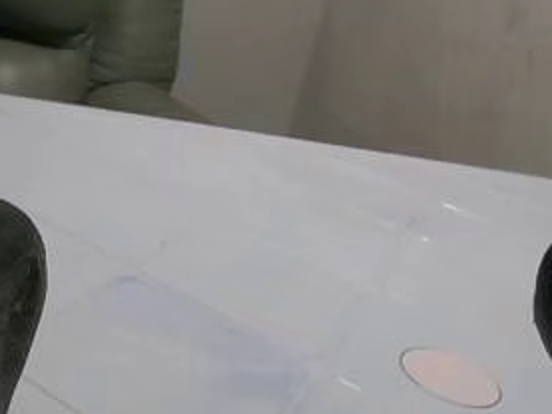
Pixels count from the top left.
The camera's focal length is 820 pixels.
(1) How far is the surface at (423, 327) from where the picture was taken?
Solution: Around 0.46 meters.
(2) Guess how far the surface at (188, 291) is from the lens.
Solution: Around 0.42 meters.
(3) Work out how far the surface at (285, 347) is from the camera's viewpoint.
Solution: Around 0.39 meters.
